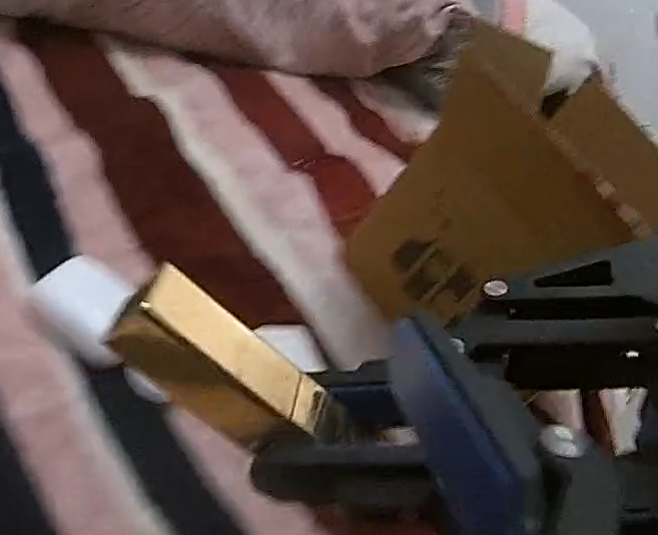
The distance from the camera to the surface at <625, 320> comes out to 16 centimeters.
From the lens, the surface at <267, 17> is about 52 centimeters away.
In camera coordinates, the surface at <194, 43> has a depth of 49 centimeters.
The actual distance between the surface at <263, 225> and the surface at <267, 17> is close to 24 centimeters.
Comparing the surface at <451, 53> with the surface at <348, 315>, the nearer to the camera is the surface at <348, 315>.
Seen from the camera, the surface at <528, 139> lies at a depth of 28 centimeters.
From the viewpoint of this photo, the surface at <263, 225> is 38 centimeters away.
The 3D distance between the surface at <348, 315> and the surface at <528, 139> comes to 15 centimeters.
